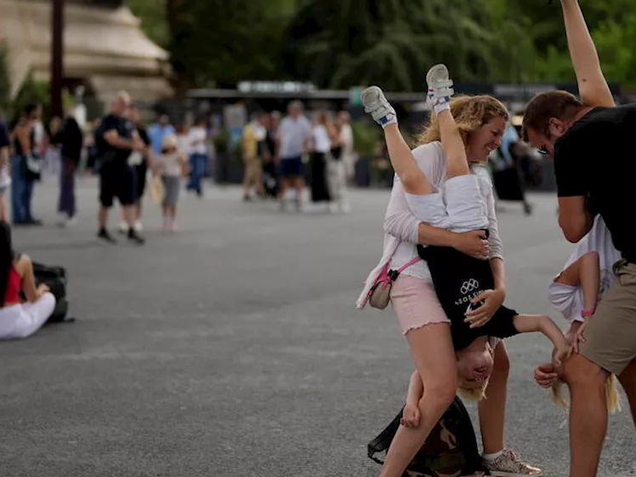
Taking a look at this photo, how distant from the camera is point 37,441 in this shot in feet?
21.6

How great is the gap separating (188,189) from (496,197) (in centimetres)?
802

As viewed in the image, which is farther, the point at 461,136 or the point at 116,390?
the point at 116,390

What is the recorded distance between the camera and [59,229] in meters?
20.0

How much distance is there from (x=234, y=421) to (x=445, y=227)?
2255mm

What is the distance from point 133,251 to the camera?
16.9 m

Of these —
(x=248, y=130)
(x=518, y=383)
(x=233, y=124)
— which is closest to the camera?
(x=518, y=383)

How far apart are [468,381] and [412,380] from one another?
0.71ft

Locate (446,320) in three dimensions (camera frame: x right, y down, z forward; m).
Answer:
(0.48, 0.30, 5.29)

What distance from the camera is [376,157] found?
125 feet

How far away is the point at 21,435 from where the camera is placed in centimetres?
671

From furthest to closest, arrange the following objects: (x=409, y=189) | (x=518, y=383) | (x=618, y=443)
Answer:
(x=518, y=383)
(x=618, y=443)
(x=409, y=189)

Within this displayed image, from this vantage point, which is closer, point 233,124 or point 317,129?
point 317,129

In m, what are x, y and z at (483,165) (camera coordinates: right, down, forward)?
(0.66, -0.29, 5.72)

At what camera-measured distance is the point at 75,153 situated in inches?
835

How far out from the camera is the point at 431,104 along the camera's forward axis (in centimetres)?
525

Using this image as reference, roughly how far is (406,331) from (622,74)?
4331cm

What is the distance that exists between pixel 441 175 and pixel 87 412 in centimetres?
277

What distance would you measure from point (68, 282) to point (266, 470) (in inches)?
296

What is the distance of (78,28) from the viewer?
5783cm

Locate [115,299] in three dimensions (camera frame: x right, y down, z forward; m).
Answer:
(-1.72, 0.52, 12.10)

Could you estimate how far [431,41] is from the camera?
54.5 meters

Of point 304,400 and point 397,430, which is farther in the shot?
point 304,400
